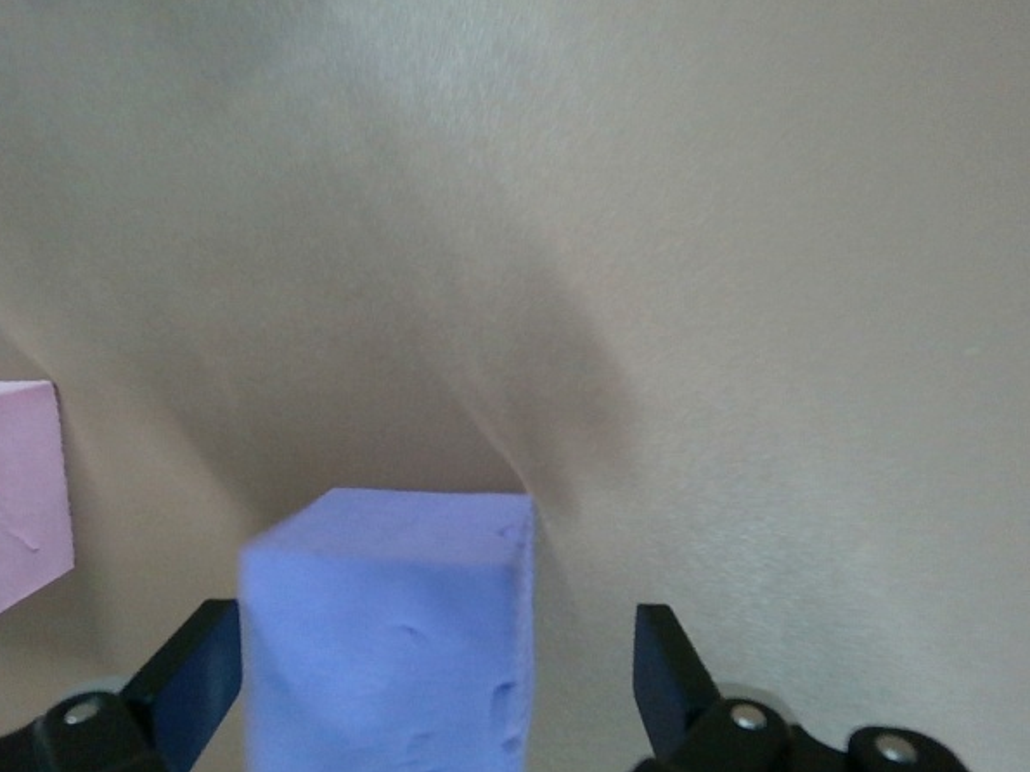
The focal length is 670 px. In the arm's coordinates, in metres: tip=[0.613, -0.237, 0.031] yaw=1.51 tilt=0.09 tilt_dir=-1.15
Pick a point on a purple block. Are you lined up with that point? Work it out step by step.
Purple block: at (392, 636)
Where the gripper would land: (439, 638)
Gap right in the image ≈ -0.007 m
Gap up in the image ≈ 0.013 m
Image right, in the arm's axes = (cos(yaw), sin(yaw)) = (cos(1.51), sin(1.51)) = (0.061, 0.998)
Image up, in the arm's axes = (-sin(yaw), cos(yaw)) = (-0.998, 0.061)
Move = gap right × image right + gap up × image up = -0.007 × (0.061, 0.998) + 0.013 × (-0.998, 0.061) = (-0.013, -0.006) m
New position = tip + move = (0.613, -0.237) + (-0.013, -0.006) = (0.600, -0.243) m
Distance to move = √((-0.013)² + (-0.006)²) = 0.014 m
Lined up (within 0.02 m)? 0.014 < 0.02, so yes
